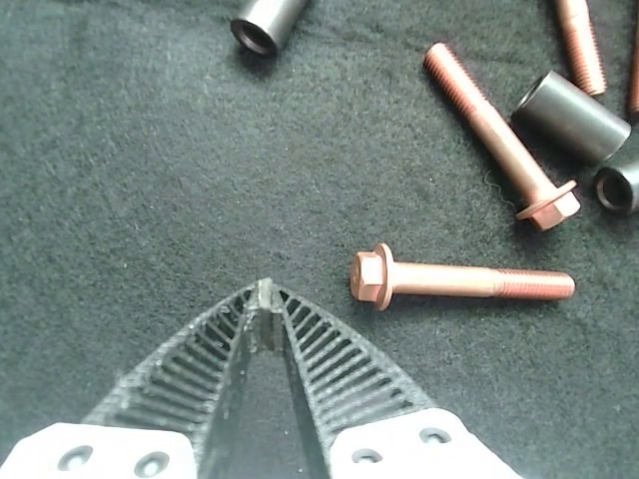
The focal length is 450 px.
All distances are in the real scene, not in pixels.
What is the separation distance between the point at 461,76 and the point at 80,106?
0.416 ft

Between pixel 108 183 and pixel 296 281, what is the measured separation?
68 millimetres

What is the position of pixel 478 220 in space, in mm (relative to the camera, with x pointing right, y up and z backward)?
(57, 5, -153)

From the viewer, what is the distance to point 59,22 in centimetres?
15.4

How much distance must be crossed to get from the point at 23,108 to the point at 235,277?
89 mm

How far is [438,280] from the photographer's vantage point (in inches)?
5.29

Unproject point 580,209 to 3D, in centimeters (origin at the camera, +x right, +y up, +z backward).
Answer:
(9.3, 0.8, -15.6)

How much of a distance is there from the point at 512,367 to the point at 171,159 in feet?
0.422

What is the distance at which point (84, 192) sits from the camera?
14.5 centimetres

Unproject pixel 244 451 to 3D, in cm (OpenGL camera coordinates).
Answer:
(-1.9, -6.5, -13.6)

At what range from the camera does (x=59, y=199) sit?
14.4 centimetres

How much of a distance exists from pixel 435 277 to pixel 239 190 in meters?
0.068

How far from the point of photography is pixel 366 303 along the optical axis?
14.5cm

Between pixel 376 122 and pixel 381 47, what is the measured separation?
1.09 inches

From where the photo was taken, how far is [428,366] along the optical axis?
5.62 inches

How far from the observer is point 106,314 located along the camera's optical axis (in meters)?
0.140

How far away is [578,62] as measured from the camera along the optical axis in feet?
0.505

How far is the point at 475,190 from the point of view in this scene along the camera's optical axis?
15.5 centimetres
